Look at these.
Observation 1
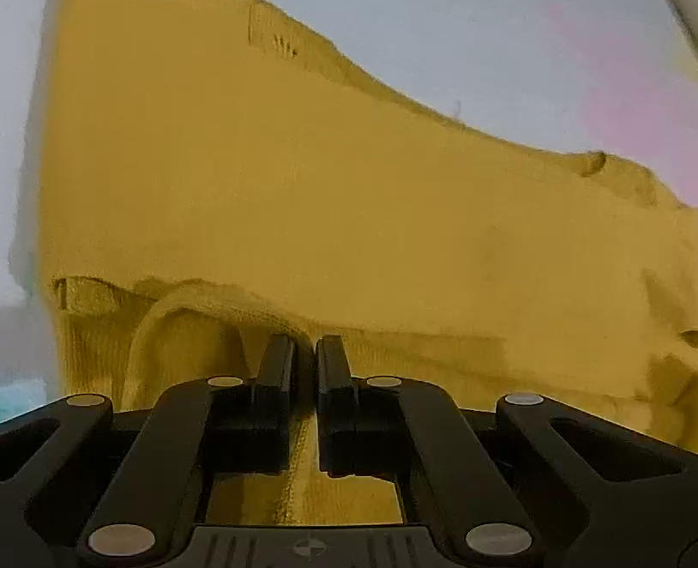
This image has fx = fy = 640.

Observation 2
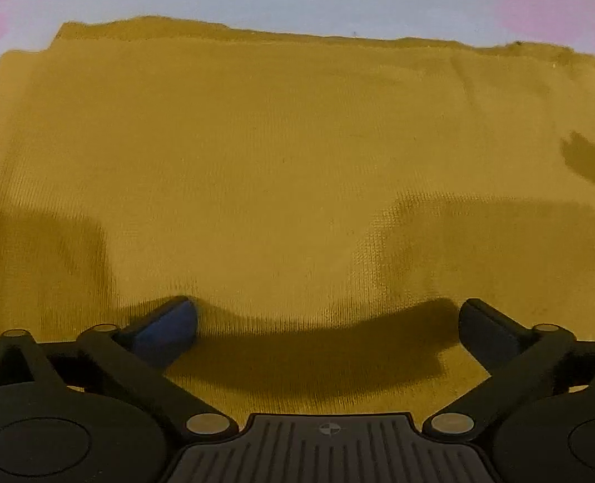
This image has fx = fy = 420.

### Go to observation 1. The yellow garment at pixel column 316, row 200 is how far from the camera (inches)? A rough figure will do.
The camera is 10 inches from the yellow garment at pixel column 316, row 200.

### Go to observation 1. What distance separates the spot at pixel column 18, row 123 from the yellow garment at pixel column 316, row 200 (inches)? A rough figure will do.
5 inches

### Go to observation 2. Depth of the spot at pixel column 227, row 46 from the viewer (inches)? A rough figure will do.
Close to 8 inches.

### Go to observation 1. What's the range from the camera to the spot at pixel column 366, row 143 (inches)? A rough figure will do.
Its depth is about 11 inches.

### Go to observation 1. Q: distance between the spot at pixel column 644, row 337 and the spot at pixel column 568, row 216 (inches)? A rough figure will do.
About 3 inches apart.

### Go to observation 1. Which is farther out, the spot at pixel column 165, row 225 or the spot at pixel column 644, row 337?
The spot at pixel column 644, row 337 is deeper.

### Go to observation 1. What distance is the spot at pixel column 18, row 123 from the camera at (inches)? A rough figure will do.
It's 7 inches away.

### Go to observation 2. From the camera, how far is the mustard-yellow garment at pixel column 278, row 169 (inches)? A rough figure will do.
It's roughly 7 inches from the lens.

